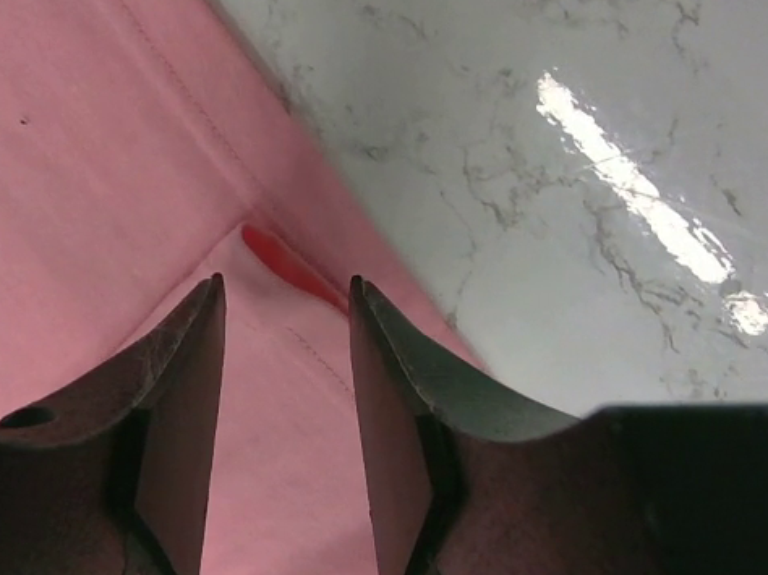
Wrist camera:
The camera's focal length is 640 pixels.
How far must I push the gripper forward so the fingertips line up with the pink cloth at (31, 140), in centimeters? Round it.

5

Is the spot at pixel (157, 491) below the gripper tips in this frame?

yes

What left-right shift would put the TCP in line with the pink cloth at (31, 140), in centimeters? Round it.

7 to the left

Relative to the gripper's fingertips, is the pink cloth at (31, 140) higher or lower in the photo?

higher

